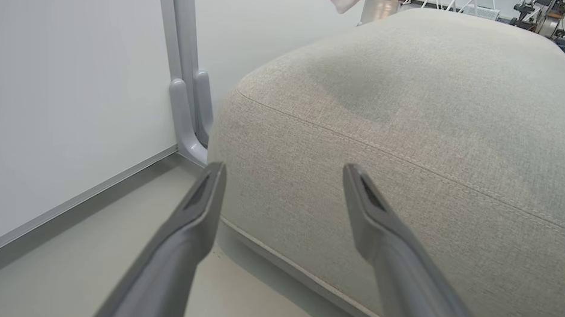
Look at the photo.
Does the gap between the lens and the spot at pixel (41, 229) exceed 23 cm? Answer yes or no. Yes
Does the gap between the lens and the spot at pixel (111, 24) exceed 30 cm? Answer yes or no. Yes
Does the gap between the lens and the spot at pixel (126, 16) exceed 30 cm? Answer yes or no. Yes
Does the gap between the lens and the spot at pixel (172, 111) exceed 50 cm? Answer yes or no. Yes
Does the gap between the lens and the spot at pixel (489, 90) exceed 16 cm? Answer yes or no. Yes
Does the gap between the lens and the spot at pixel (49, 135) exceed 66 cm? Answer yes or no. No
